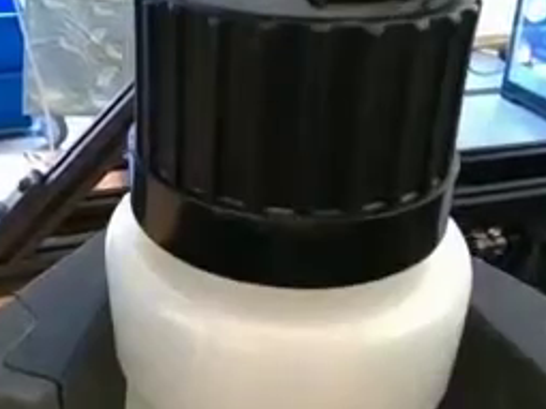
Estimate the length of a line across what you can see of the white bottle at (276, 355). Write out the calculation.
True size ≈ 3.6 cm
Endpoints: (118, 355), (455, 355)
Size in the image = 455 − 118 = 337 px
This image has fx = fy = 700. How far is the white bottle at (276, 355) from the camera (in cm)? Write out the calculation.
Distance = focal length × true size ÷ size in the image = 700 × 3.6 ÷ 337 = 7.5 cm
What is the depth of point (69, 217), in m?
0.378
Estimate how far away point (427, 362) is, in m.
0.070
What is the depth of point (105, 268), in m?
0.083
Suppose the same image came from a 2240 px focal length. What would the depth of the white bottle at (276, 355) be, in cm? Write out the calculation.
Distance = focal length × true size ÷ size in the image = 2240 × 3.6 ÷ 337 = 23.9 cm
